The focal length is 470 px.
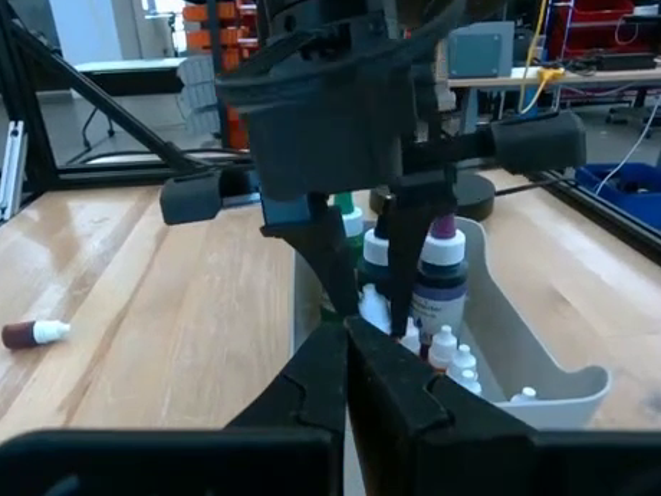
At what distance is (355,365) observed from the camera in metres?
0.087

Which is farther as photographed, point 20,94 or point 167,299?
point 20,94

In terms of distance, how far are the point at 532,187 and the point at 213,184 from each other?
1.651ft

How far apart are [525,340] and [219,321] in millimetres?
230

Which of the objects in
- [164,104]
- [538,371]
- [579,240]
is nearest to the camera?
[538,371]

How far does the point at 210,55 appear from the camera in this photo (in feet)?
7.648

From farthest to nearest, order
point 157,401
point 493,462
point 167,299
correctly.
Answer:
point 167,299 > point 157,401 > point 493,462

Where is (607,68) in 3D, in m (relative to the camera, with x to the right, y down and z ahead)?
(1.257, -0.820, 2.207)

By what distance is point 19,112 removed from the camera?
0.620 meters

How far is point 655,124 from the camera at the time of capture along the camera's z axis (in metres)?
3.666

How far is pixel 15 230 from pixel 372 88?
57.6 centimetres

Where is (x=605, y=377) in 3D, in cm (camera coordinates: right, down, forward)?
(11.7, 5.5, 20.6)

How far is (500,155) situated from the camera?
0.190 meters

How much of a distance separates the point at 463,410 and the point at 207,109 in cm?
259.5

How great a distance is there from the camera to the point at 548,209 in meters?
0.577

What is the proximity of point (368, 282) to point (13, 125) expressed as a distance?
60.4 centimetres

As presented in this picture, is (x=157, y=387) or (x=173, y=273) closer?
(x=157, y=387)

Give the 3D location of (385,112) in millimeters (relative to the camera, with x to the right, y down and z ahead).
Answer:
(16, -41, 141)

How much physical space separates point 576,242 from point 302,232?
1.279 ft

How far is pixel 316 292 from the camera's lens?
1.185 ft

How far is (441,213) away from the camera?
21.0 centimetres

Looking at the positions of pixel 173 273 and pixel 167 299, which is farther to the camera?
pixel 173 273

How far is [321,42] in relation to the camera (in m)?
0.159
